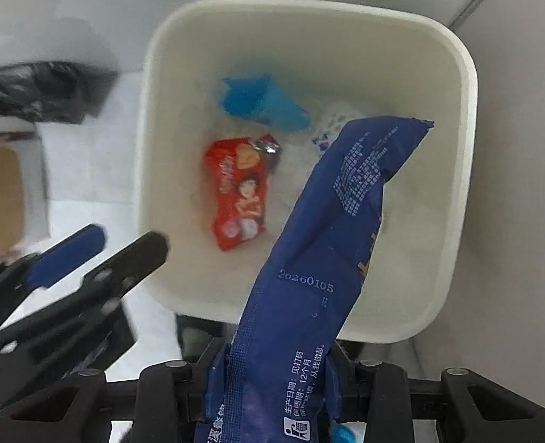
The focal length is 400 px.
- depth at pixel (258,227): 42 cm
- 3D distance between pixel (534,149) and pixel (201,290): 26 cm
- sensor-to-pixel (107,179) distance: 76 cm
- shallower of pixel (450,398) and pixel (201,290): pixel (450,398)
